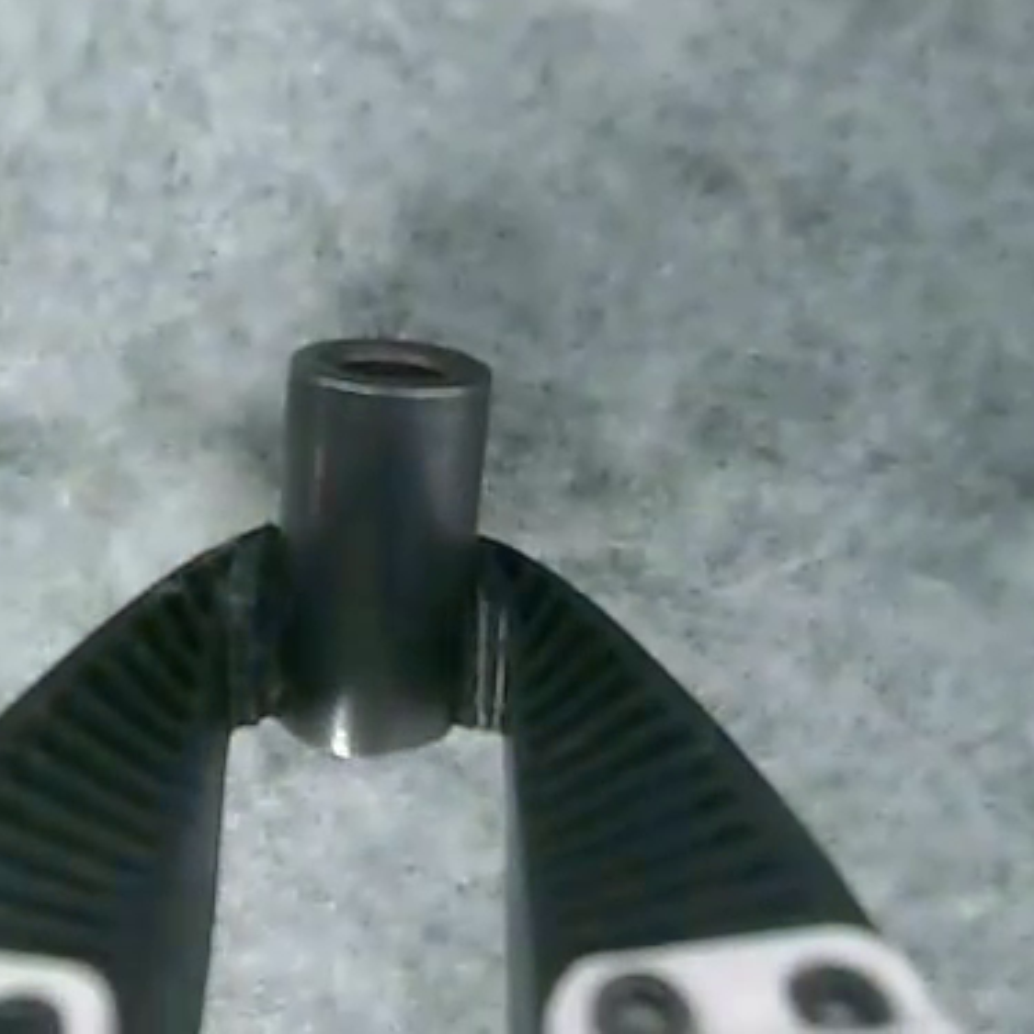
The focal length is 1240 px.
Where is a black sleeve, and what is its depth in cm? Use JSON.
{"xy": [384, 439], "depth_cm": 10.7}
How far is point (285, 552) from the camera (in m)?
0.116
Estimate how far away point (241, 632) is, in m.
0.114
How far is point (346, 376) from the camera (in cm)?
10.8
